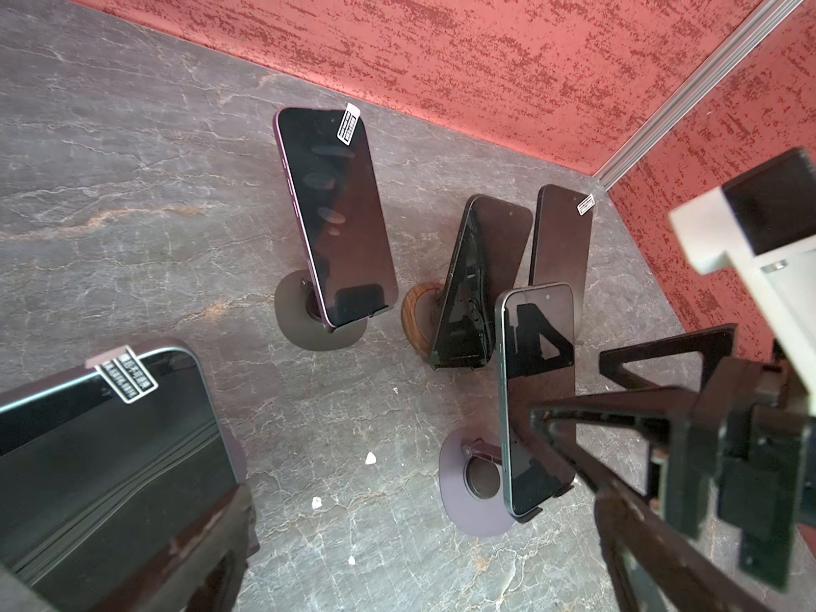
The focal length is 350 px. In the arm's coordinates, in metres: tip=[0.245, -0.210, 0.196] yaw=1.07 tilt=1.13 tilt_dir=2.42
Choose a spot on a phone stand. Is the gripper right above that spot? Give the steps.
Phone stand: at (297, 309)
Spot straight below the gripper: (302, 539)
Error right in the picture ≈ -0.037 m
Error up in the picture ≈ 0.163 m
Picture right, in the arm's axes = (cos(yaw), sin(yaw)) = (cos(1.07), sin(1.07)) = (0.480, 0.877)
Picture up, in the arm's axes = (-sin(yaw), cos(yaw)) = (-0.877, 0.480)
Move = error right * picture right + error up * picture up = -0.037 * (0.480, 0.877) + 0.163 * (-0.877, 0.480) = (-0.161, 0.046) m
New position = tip + move = (0.245, -0.210) + (-0.161, 0.046) = (0.084, -0.164) m
Length of the move = sqrt((-0.161)^2 + 0.046^2) = 0.167 m
Lined up (within 0.02 m)? 0.167 >= 0.02, so no
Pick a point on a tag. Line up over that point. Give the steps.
Tag: at (352, 113)
Spot straight below the gripper: (302, 539)
Error right in the picture ≈ -0.035 m (as if seen from straight overhead; perspective puts the point's pixel right of the landing spot)
Error up in the picture ≈ 0.249 m
Picture right, in the arm's axes = (cos(yaw), sin(yaw)) = (cos(1.07), sin(1.07)) = (0.480, 0.877)
Picture up, in the arm's axes = (-sin(yaw), cos(yaw)) = (-0.877, 0.480)
Move = error right * picture right + error up * picture up = -0.035 * (0.480, 0.877) + 0.249 * (-0.877, 0.480) = (-0.235, 0.089) m
New position = tip + move = (0.245, -0.210) + (-0.235, 0.089) = (0.010, -0.121) m
Length of the move = sqrt((-0.235)^2 + 0.089^2) = 0.251 m
Lined up before moving (within 0.02 m)? 0.251 >= 0.02, so no
